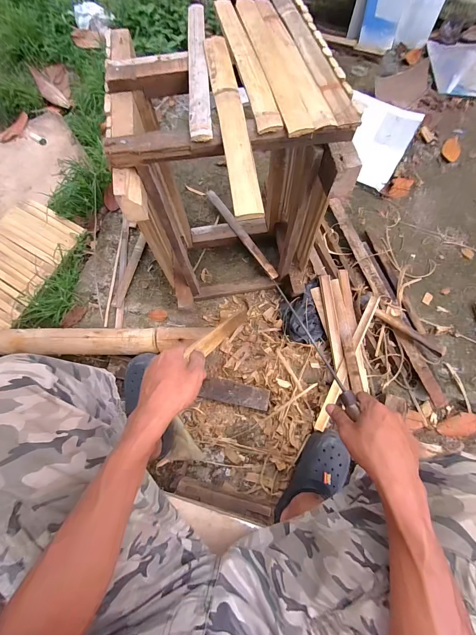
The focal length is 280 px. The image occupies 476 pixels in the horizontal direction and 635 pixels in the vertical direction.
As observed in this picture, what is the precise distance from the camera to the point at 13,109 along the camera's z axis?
1162 millimetres

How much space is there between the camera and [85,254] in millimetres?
928

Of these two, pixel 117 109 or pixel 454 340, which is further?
pixel 454 340

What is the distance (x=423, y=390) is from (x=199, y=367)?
703 millimetres

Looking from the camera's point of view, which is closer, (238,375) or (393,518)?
(393,518)

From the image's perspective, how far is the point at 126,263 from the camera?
0.896m

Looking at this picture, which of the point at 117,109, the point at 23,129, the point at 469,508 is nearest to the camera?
the point at 469,508

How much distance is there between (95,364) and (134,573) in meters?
0.617

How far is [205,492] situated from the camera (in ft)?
2.252

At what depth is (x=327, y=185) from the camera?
1.492ft

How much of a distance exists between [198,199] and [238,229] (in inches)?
9.45

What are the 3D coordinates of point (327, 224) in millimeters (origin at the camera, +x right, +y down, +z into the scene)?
(286, -296, 900)

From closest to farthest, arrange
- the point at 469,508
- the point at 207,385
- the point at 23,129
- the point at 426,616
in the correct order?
the point at 426,616 → the point at 469,508 → the point at 207,385 → the point at 23,129

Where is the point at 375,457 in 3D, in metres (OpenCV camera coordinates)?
(0.158, 0.161, 0.326)

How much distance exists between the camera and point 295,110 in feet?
1.341

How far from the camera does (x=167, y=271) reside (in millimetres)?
715

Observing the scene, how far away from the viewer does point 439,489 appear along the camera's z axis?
34.7 cm

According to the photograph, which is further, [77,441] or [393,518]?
[77,441]

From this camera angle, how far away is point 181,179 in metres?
1.020

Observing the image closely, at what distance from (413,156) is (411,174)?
0.301 feet

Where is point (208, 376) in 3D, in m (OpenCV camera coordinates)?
(-0.085, 0.168, 0.806)

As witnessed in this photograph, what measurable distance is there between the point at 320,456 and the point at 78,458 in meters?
0.556

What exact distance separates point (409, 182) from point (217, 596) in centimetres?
121.8
